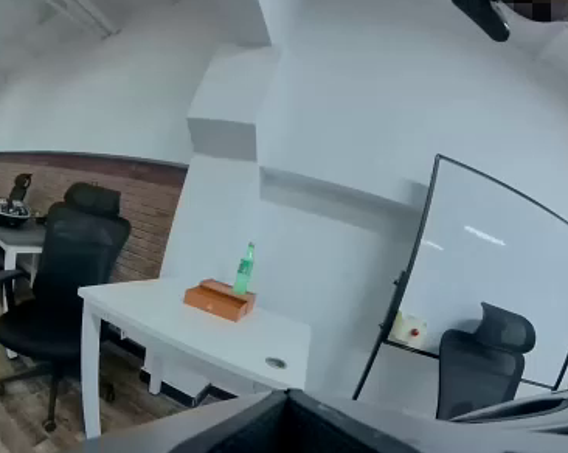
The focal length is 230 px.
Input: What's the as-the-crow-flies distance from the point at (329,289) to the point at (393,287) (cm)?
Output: About 36cm
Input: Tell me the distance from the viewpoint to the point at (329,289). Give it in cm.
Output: About 127cm
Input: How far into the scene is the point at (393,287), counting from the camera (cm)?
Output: About 121cm
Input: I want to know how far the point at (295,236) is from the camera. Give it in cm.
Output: About 135cm
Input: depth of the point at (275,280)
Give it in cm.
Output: About 133cm
